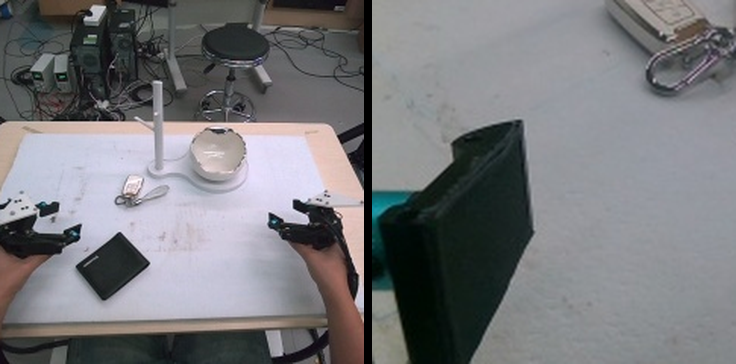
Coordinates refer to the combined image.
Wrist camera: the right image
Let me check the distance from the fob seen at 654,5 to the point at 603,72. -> 4.6 cm
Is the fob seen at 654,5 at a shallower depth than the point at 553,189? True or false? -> false
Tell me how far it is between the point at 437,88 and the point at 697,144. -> 12.5 cm
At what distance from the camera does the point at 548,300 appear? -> 16.8 cm
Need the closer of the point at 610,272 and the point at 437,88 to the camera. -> the point at 610,272
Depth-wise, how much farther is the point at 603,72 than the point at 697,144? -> 3.9 cm
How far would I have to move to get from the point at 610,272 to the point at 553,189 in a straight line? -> 4.3 cm
